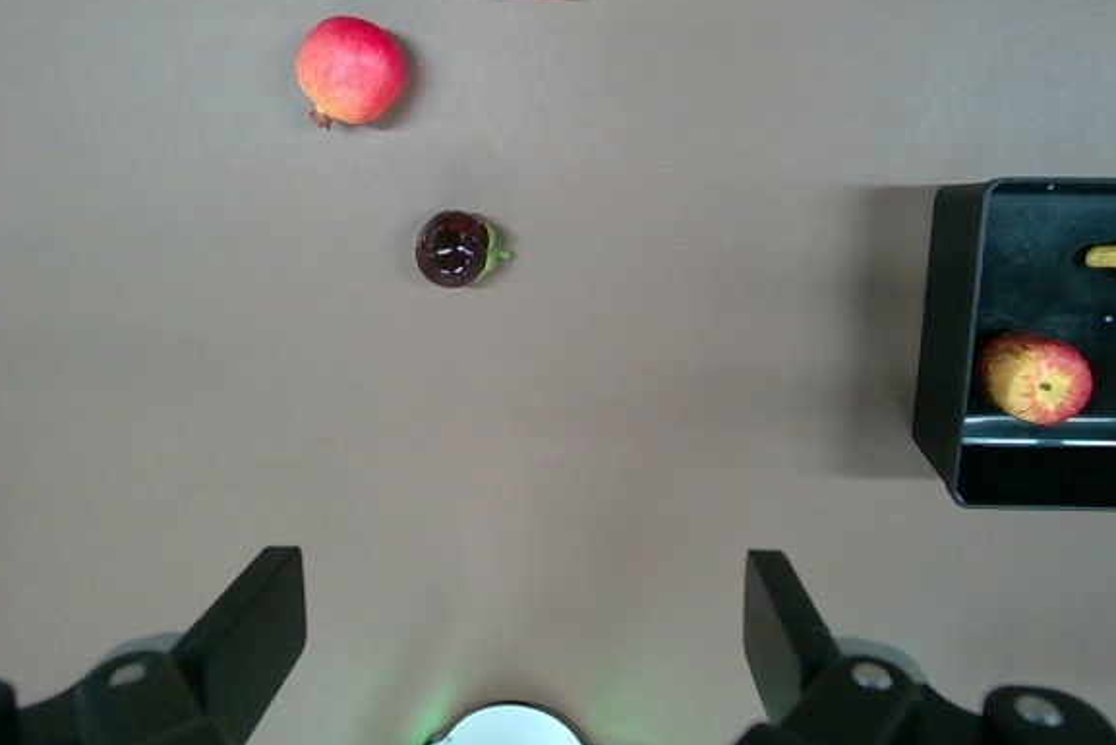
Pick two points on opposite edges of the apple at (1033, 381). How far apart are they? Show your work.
Physical size ≈ 6.5 cm
Edges: (1021, 418), (1048, 337)
Size in pixels = √((1048 − 1021)² + (418 − 337)²) = 85 px
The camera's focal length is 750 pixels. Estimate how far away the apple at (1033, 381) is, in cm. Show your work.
Depth = focal length × physical size / size in pixels = 750 × 6.5 / 85 = 57.4 cm
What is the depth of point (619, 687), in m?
0.706
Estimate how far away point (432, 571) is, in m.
0.694
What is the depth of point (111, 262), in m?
0.655
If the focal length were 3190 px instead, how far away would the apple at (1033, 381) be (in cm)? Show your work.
Depth = focal length × physical size / size in pixels = 3190 × 6.5 / 85 = 243.9 cm
